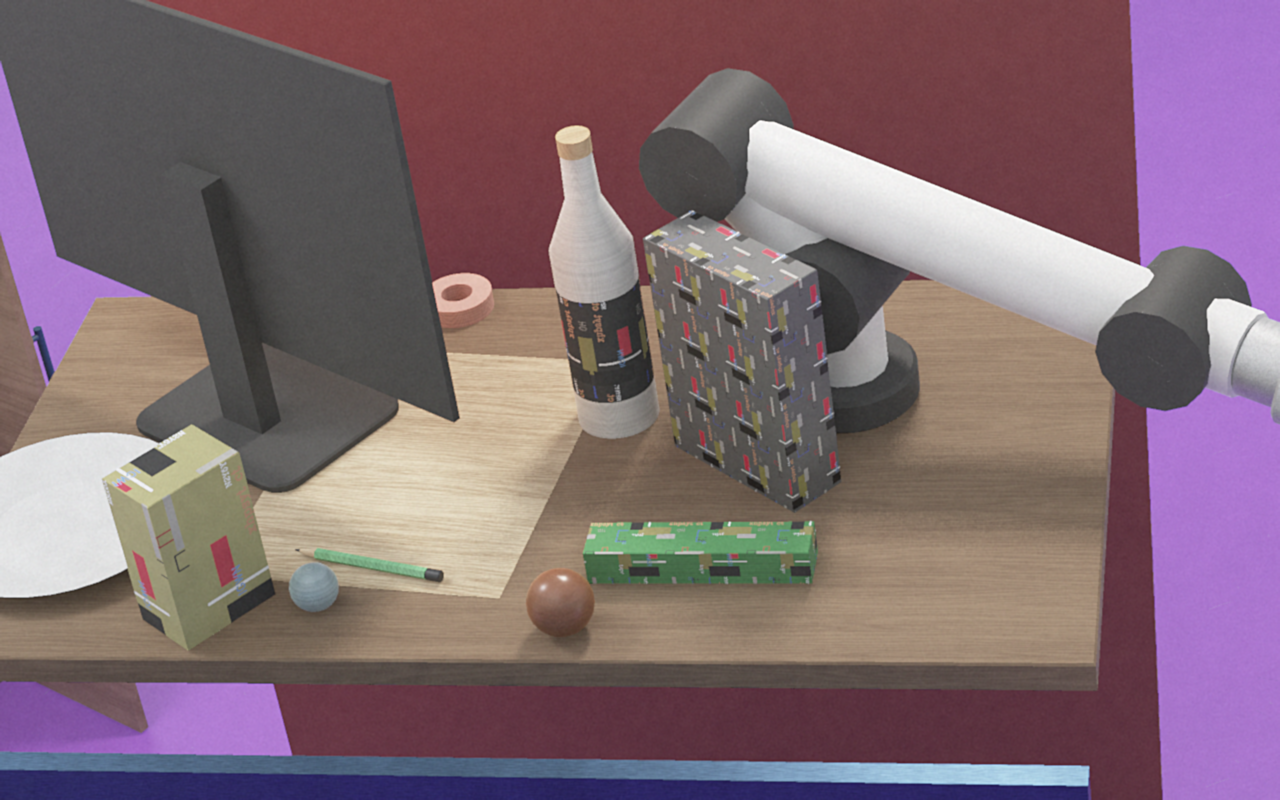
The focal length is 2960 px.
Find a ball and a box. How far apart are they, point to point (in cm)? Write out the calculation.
Ball: pixel (313, 587), depth: about 254.7 cm
Box: pixel (744, 359), depth: about 254.3 cm
Gap in the image plane: about 41.9 cm
Depth gap = 254.7 - 254.3 = 0.4 cm
Distance = sqrt(gap in the image plane^2 + depth gap^2) = sqrt(41.9^2 + 0.4^2) = 41.9 cm
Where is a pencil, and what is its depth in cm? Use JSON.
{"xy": [374, 564], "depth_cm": 260.4}
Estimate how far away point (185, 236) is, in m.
2.695
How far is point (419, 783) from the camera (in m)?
2.206
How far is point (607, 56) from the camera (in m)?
3.020
